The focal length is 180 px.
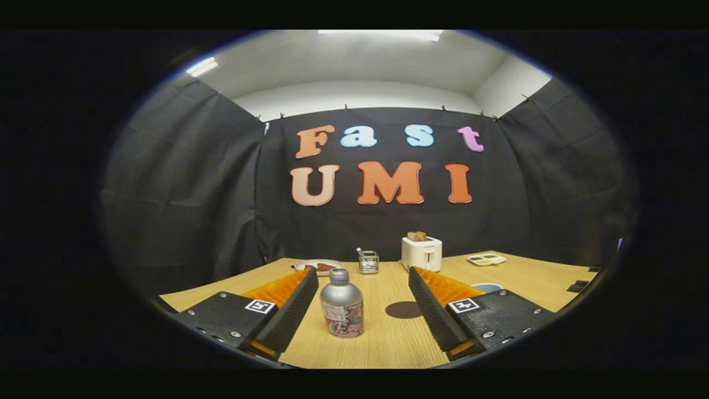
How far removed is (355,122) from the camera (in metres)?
1.090

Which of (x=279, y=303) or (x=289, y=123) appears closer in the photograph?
(x=279, y=303)

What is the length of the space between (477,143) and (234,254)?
65.52 inches

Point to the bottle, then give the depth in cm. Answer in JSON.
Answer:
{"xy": [342, 303], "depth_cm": 24.3}

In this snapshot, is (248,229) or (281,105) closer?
(248,229)

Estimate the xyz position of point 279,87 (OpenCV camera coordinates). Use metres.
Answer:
(-0.933, -1.621, 1.530)

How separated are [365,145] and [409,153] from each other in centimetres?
27.1

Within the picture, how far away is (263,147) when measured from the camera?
1146mm

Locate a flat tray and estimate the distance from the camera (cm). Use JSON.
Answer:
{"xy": [486, 258], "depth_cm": 63.4}

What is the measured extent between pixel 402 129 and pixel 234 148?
3.626 feet

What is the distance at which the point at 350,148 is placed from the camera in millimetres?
1062

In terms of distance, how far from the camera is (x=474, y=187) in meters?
0.892

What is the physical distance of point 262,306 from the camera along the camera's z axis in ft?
0.222

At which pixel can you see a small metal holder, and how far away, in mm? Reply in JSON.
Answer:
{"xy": [368, 262], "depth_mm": 689}

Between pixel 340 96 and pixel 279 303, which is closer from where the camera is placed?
pixel 279 303

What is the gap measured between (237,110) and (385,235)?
142.0 centimetres

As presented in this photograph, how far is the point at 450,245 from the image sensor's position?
88.3 centimetres

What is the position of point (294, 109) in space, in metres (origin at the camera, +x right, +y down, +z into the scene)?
(-0.623, -1.089, 1.447)

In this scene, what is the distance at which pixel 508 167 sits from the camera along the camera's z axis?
842 mm

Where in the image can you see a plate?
[318, 266]

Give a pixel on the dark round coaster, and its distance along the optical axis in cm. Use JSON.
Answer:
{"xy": [404, 310], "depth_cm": 35.4}

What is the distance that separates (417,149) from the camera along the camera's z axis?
0.988 meters

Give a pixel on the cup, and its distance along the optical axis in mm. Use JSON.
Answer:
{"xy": [488, 287], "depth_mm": 255}
